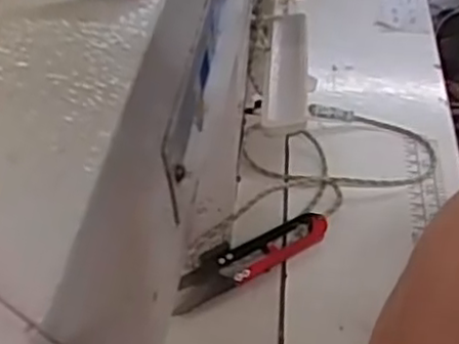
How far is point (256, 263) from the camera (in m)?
0.394
